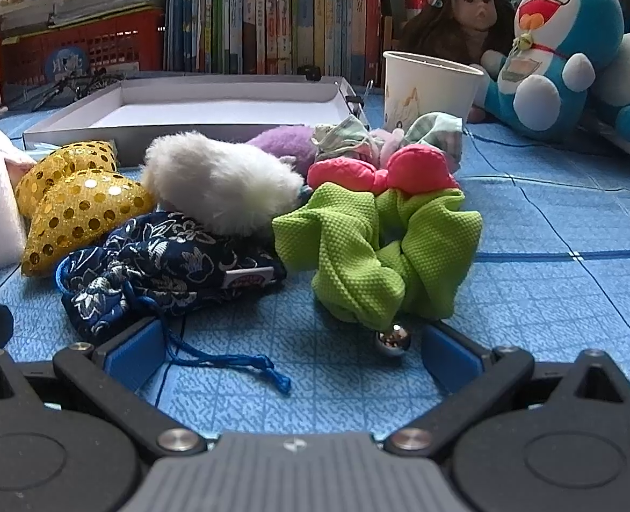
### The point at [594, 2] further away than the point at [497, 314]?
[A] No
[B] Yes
[B]

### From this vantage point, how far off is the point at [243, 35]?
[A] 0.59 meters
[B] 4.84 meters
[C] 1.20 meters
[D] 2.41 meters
[A]

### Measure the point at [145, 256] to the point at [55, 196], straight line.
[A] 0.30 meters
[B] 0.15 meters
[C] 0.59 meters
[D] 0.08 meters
[D]

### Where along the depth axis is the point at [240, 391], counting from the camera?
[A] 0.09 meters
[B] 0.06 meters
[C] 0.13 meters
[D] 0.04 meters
[C]

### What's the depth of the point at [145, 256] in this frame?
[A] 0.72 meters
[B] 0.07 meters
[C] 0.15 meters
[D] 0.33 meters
[C]

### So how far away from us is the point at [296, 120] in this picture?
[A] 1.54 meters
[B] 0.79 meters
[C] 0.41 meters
[C]

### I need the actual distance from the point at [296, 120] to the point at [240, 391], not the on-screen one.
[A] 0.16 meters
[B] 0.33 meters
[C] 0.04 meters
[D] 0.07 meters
[B]

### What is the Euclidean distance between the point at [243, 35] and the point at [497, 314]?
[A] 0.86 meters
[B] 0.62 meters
[B]

